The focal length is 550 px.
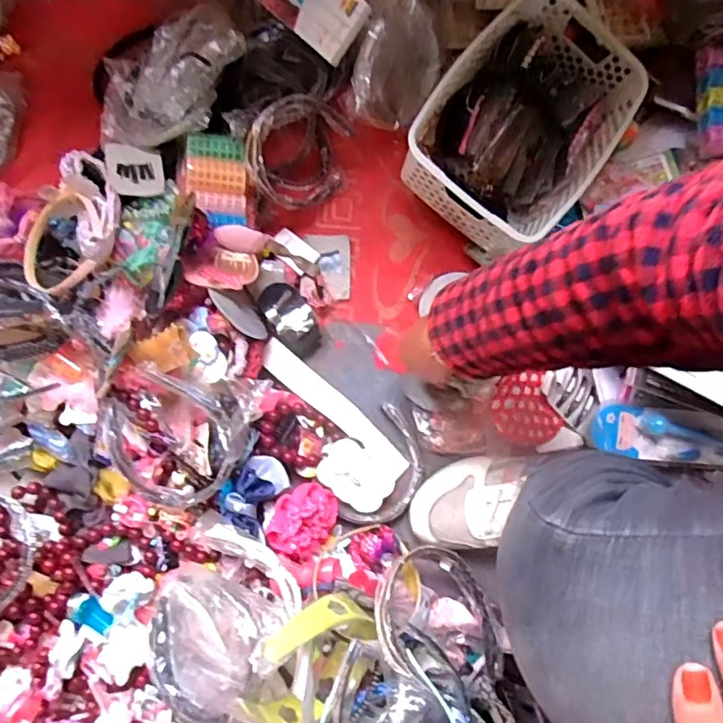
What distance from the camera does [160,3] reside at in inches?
33.16

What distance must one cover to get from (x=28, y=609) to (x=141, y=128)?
0.567 metres

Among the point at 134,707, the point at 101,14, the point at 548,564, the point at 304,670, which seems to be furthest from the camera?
the point at 101,14

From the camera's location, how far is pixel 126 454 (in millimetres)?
620

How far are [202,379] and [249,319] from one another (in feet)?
0.292

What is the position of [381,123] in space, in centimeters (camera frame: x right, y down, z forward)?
(2.7, -32.2, 75.0)

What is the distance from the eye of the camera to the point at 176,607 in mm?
585

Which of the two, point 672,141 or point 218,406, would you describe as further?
point 672,141

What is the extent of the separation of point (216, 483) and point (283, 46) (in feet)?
1.885

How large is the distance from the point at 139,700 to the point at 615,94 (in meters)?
0.910

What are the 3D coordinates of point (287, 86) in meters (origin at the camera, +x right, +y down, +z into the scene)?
(-0.099, -0.371, 0.747)

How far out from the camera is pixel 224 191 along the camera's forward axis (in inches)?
26.51

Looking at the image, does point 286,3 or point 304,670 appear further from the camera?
point 286,3

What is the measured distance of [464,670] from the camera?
568 millimetres

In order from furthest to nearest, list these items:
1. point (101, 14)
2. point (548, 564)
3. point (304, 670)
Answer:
point (101, 14), point (304, 670), point (548, 564)

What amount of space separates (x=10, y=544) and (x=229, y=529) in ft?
0.800

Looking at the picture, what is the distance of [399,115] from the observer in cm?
75.0

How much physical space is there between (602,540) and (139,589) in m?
0.502

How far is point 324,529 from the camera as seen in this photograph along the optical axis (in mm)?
619

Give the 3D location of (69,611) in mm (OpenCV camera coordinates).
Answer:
(-308, 263, 584)

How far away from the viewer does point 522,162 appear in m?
0.680

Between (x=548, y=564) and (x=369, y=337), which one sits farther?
(x=369, y=337)

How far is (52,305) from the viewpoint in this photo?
1.913 feet
